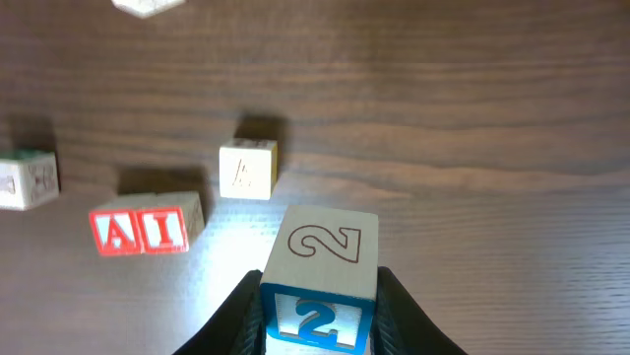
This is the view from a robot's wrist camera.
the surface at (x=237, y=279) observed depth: 23.9 centimetres.
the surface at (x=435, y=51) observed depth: 19.6 centimetres.
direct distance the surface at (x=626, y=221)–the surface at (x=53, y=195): 39.8 centimetres.
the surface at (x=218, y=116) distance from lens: 20.8 centimetres.
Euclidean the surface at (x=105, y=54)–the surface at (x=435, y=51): 20.6 centimetres.
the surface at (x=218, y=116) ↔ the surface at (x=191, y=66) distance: 3.5 centimetres.
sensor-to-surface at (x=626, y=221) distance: 22.1 centimetres.
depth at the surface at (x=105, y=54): 20.0 centimetres.
